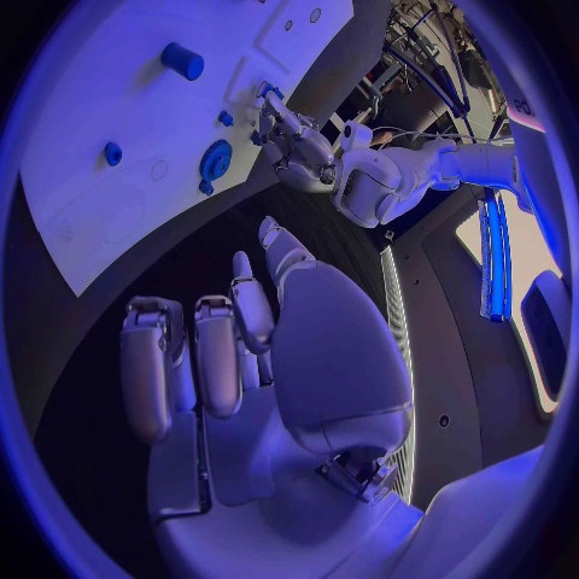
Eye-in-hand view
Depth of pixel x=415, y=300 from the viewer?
That's 160.4 cm.
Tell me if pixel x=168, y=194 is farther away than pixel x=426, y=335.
Nope.
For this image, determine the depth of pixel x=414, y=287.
Around 172.7 cm.
